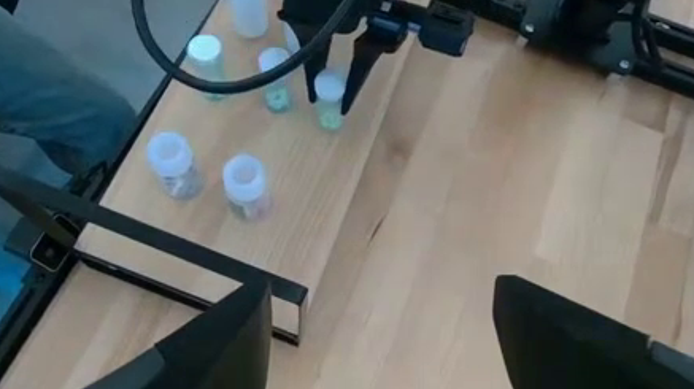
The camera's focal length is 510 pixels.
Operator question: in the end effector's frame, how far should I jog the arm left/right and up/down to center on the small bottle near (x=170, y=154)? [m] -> 0.142m left and 0.036m down
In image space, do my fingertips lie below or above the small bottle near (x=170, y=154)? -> below
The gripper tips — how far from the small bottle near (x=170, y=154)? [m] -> about 0.321m
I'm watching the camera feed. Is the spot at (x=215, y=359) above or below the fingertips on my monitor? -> below
